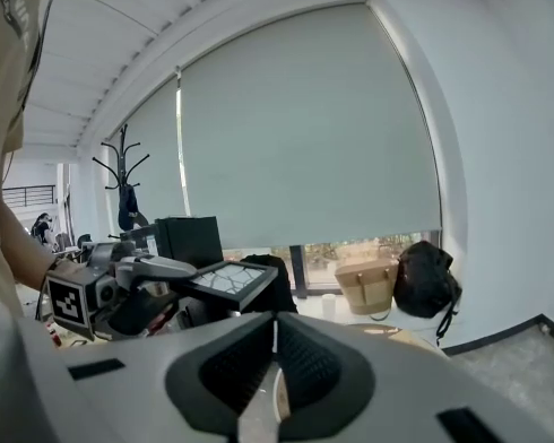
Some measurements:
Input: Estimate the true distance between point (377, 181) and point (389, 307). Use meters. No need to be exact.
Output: ~0.71 meters
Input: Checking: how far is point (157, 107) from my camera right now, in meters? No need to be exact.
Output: 1.36 meters or so.
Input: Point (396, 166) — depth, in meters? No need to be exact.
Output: Close to 0.81 meters.
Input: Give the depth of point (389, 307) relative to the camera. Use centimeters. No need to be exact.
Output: It's roughly 78 centimeters from the lens.
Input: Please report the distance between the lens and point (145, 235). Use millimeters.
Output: 639 millimeters, roughly.
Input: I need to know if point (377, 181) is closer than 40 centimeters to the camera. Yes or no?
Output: no
